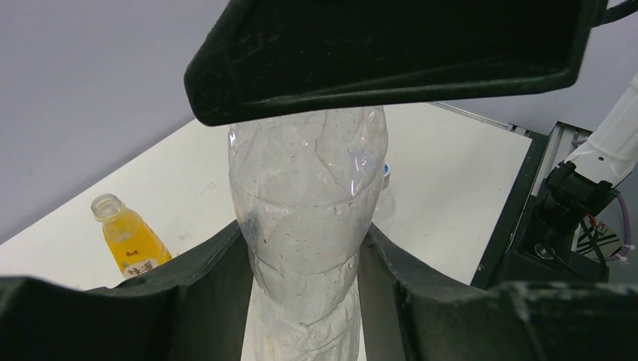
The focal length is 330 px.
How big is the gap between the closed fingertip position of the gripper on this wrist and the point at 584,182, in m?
0.500

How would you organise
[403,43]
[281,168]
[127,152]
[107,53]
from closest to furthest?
1. [403,43]
2. [281,168]
3. [107,53]
4. [127,152]

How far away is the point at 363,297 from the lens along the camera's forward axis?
118 mm

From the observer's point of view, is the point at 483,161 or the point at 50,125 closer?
the point at 50,125

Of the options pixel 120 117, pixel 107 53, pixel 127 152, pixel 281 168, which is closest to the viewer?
pixel 281 168

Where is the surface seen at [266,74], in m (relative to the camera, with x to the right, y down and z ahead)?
(-0.010, -0.022, 0.066)

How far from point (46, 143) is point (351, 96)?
2.324ft

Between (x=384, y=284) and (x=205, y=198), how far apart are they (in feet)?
1.970

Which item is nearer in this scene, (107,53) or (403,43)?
(403,43)

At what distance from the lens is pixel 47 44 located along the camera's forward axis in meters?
0.516

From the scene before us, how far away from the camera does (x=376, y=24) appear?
0.206ft

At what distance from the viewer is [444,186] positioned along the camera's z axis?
2.102 feet

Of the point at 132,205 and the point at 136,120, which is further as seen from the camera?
the point at 136,120

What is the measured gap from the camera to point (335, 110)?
9.5 cm

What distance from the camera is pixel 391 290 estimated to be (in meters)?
0.073

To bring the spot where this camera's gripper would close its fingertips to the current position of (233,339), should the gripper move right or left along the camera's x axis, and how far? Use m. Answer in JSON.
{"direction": "left", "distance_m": 0.022}

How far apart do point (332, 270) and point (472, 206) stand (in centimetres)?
57.5

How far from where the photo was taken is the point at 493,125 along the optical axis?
780mm

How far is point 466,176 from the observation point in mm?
658

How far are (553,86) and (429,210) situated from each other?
1.859ft

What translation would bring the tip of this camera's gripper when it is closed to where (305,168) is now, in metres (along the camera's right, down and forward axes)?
(0.002, -0.022, -0.056)

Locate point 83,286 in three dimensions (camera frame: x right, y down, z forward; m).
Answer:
(-0.375, 0.163, 0.517)

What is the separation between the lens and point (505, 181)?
0.646 meters

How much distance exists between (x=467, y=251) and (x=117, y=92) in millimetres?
718

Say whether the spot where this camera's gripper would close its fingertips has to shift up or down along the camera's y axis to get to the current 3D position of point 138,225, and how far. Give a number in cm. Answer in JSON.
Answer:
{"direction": "down", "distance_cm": 3.1}

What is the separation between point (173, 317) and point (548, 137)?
0.902 meters

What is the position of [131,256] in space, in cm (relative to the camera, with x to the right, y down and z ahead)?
(-22.0, 8.4, 38.2)
